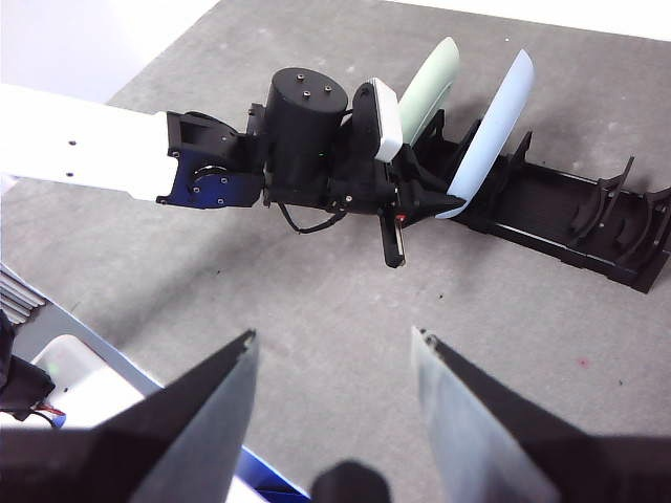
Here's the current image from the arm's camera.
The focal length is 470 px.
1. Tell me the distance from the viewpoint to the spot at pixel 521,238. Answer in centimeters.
56.1cm
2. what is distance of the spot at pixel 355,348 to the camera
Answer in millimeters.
542mm
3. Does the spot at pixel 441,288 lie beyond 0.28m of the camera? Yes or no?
yes
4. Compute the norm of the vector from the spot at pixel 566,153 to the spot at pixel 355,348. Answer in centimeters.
37.9cm
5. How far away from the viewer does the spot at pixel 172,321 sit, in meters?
0.613m
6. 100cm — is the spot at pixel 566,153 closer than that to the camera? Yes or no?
yes
